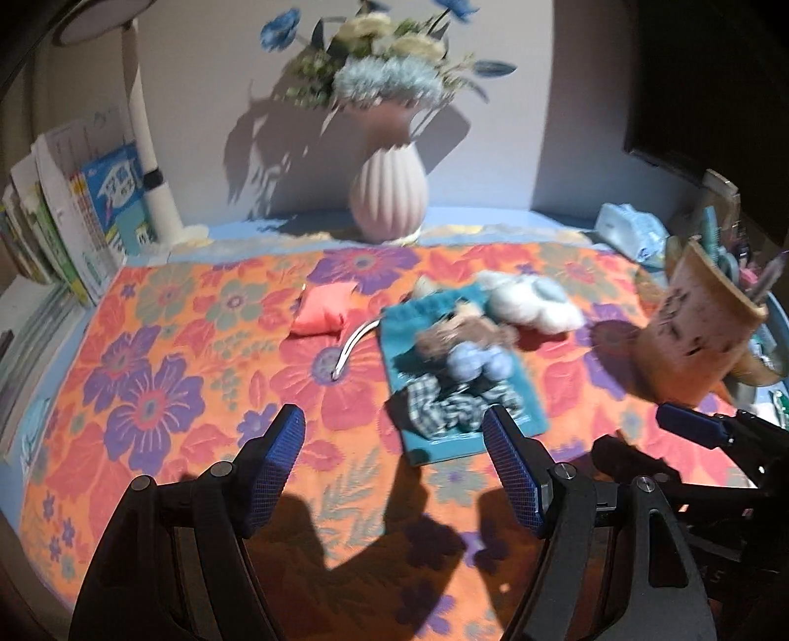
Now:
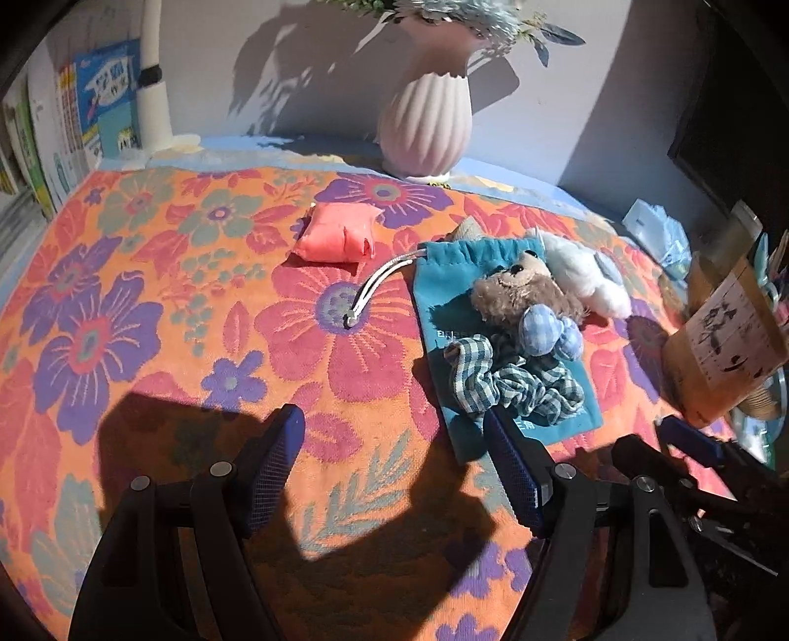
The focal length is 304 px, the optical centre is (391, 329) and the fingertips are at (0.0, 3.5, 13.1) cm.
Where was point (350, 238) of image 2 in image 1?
[329, 314]
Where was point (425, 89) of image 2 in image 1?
[377, 166]
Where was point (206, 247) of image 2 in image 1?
[229, 331]
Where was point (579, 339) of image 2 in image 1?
[504, 362]
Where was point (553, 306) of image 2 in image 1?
[480, 340]
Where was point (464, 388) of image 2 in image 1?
[418, 416]
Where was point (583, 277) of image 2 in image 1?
[515, 308]
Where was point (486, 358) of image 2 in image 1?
[430, 391]
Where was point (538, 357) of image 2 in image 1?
[472, 383]
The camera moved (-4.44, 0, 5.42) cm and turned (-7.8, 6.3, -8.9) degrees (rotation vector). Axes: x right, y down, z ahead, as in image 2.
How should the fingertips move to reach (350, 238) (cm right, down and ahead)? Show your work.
Match in image 1: (329, 314)
Lens distortion: small
Corrected for the turn = (329, 314) rotated by (7.8, -6.3, 8.9) degrees = (298, 258)
Disparity in x = 298 - 350 = -52 px
Pixels from centre = 298 - 391 = -93 px
Depth = (focal length * move right - pixels from centre * move ahead) / disparity = (304 * (-4.44) - (-93) * 5.42) / (-52) = (-1349.76 - (-504.06)) / (-52) = -845.7 / (-52) = 16.3 cm
Right of the camera ≈ -2.3 cm
Down from the camera ≈ -5.1 cm
From the fingertips = (right, down, depth) - fingertips = (-2.3, -5.1, 16.3) - (0.0, 3.5, 13.1) = (-2.3, -8.6, 3.2) cm
Is that point where the fingertips would close? no
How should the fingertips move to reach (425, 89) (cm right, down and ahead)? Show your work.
Match in image 1: (377, 166)
Lens distortion: too large to triangulate
Depth ≈ 20.0 cm
Right of the camera ≈ 2.9 cm
Down from the camera ≈ -20.7 cm
From the fingertips = (right, down, depth) - fingertips = (2.9, -20.7, 20.0) - (0.0, 3.5, 13.1) = (2.9, -24.2, 6.9) cm
Is that point where the fingertips would close? no
